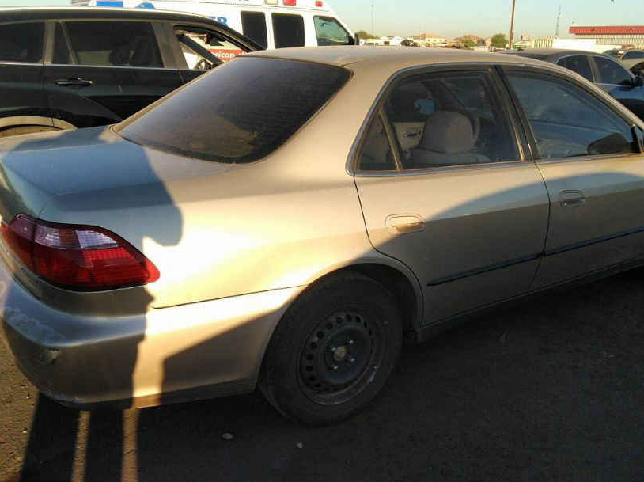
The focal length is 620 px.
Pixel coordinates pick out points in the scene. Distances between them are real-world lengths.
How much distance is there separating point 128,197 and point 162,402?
779 mm

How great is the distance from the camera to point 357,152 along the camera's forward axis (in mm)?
2665

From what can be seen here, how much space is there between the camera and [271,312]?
2394mm

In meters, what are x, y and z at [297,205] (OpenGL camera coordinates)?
(-0.10, 0.14, -2.43)

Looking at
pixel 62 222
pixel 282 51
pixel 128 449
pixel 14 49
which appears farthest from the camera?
pixel 14 49

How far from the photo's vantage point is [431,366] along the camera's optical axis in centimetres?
335

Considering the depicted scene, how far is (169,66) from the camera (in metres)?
6.08

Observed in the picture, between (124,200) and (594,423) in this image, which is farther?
(594,423)

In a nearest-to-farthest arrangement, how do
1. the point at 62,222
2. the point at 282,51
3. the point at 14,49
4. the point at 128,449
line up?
the point at 62,222 < the point at 128,449 < the point at 282,51 < the point at 14,49

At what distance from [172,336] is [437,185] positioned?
1.35 metres

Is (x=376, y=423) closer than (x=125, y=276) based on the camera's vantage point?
No

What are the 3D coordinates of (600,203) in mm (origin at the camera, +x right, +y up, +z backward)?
(1566, 214, -3423)

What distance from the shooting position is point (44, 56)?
5517 millimetres

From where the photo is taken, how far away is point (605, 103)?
3665 millimetres

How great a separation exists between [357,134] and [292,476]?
4.74 ft

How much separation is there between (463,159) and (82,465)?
7.17ft

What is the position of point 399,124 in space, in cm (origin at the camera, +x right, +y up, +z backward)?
(36, 54, -288)

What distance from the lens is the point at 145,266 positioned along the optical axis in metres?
2.15

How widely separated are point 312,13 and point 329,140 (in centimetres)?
879

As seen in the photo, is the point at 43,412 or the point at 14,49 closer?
the point at 43,412

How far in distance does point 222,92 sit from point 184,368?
146 cm

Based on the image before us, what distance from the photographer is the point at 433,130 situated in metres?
3.08

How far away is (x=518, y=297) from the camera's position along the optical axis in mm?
3341
